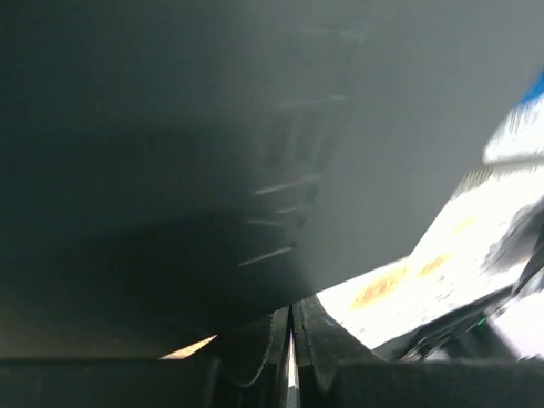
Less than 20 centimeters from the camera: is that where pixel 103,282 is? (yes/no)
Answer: Yes.
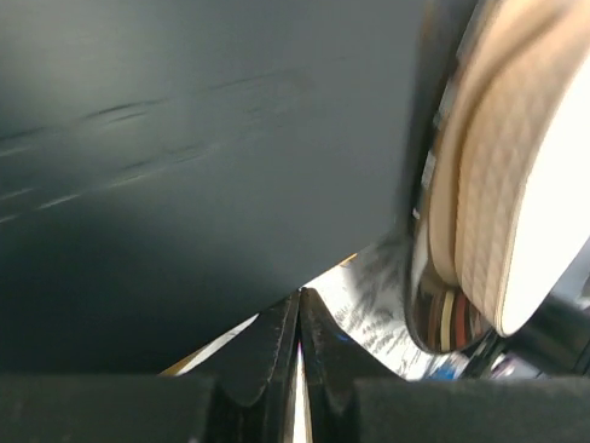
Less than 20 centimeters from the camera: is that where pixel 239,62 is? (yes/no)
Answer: Yes.
